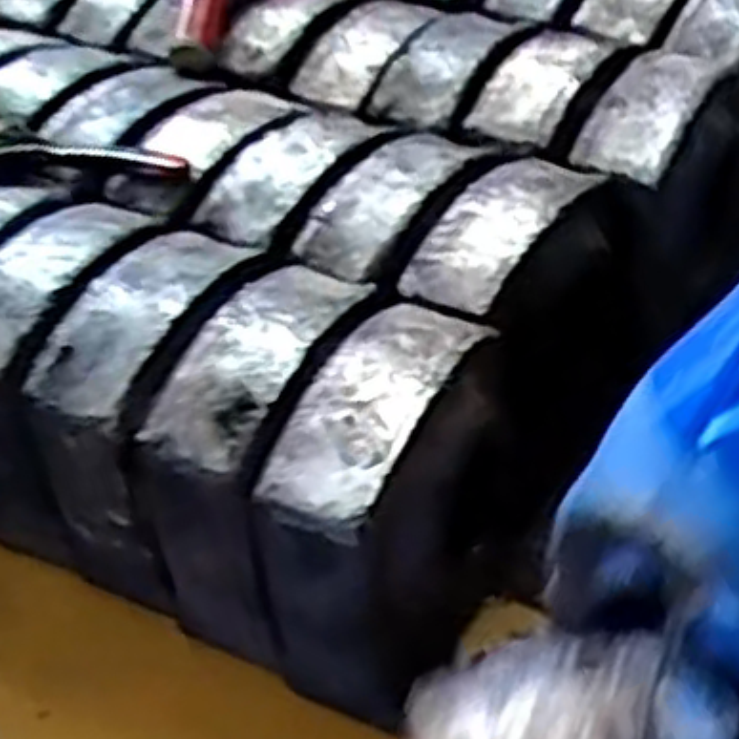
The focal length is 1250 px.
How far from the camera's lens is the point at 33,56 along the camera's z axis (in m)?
0.816

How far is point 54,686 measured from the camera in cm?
68.7

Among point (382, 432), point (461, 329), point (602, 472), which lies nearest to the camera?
point (602, 472)

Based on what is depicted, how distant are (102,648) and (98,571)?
0.140ft

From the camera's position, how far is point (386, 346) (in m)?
0.612

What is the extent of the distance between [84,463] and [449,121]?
30.9 centimetres

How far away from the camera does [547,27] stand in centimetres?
80.6

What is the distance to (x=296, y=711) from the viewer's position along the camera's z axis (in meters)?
0.666

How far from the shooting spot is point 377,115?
78.3cm

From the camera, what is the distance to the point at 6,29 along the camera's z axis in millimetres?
844

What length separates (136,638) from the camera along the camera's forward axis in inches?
27.96

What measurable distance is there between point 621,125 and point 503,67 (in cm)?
9.0

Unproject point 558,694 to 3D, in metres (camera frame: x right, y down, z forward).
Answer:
(0.059, 0.101, 0.397)

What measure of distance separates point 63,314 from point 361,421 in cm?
17.6

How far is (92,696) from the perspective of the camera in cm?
68.2

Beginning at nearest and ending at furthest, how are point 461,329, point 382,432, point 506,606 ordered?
point 382,432 → point 461,329 → point 506,606

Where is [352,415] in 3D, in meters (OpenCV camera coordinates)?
(-0.008, 0.021, 0.582)

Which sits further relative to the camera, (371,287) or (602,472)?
(371,287)

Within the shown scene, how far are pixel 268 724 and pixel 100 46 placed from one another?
18.36 inches

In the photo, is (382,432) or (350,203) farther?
(350,203)

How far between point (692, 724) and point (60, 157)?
0.519m

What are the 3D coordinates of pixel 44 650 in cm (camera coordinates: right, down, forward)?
(-18.1, 15.6, 70.4)

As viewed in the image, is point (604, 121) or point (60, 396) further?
point (604, 121)
